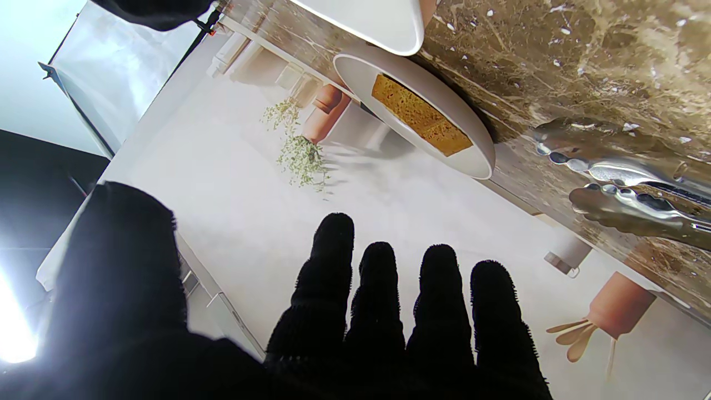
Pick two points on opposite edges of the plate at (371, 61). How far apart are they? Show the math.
True size ≈ 20.0 cm
Edges: (345, 51), (494, 163)
Size in pixels = √((494 - 345)² + (163 - 51)²) = 186 px
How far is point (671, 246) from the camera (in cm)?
30.0
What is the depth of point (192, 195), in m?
0.926
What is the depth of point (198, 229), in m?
0.894
